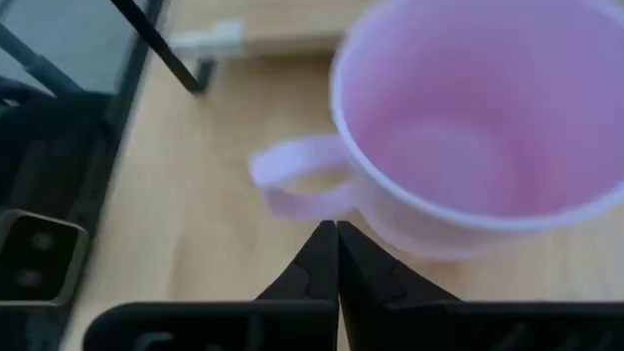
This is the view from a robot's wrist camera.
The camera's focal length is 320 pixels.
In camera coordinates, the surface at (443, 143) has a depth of 165 mm.
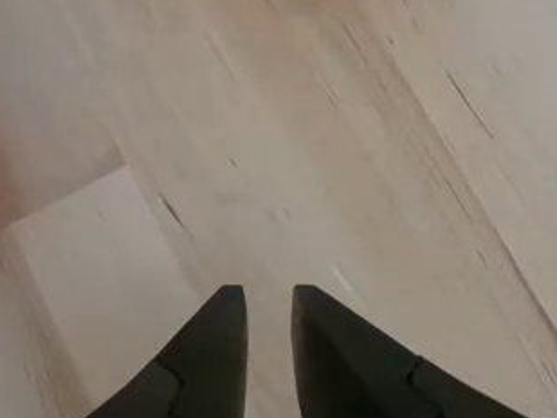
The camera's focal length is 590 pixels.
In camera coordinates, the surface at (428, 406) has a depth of 66 mm.
